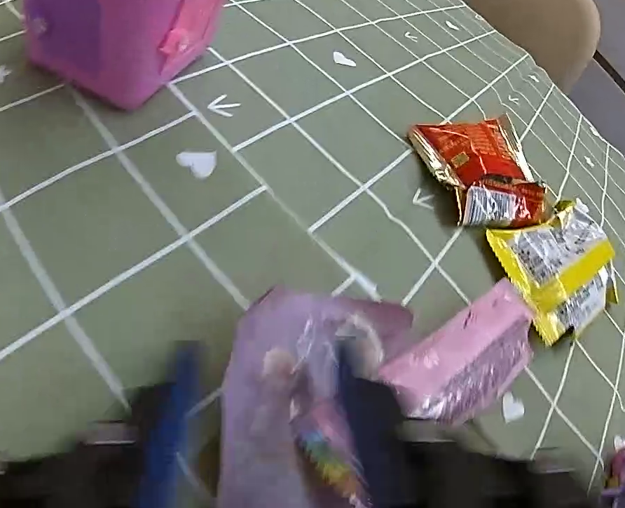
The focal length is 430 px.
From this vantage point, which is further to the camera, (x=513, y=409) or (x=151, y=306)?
(x=513, y=409)

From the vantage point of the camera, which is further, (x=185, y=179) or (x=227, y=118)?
(x=227, y=118)

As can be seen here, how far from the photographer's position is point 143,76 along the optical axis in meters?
0.147

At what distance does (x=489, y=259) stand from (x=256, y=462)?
0.152 metres

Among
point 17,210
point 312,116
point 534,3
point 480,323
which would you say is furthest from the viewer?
point 534,3

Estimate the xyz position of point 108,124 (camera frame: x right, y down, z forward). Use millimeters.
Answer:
(-81, -52, 153)

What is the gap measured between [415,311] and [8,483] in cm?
15.0

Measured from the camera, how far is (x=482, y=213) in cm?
20.5

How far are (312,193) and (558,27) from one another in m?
0.760

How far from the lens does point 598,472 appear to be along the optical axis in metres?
0.171

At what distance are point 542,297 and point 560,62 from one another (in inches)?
27.07

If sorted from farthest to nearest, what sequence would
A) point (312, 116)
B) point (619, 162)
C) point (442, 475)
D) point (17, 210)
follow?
1. point (619, 162)
2. point (312, 116)
3. point (17, 210)
4. point (442, 475)

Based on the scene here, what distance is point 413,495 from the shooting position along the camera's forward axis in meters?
0.068

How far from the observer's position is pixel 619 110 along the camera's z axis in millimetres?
828

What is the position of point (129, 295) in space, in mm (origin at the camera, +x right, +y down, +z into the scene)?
(-57, 13, 126)

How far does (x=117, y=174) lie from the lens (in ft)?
0.475

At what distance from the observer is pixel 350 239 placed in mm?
173

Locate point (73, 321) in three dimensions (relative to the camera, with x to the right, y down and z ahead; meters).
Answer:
(-0.072, 0.021, 0.115)

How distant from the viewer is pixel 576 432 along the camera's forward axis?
17.7cm

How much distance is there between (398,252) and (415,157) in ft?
0.215

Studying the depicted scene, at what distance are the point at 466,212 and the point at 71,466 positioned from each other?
0.192 metres

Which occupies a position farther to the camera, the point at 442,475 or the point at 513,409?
the point at 513,409

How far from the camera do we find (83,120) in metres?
0.149
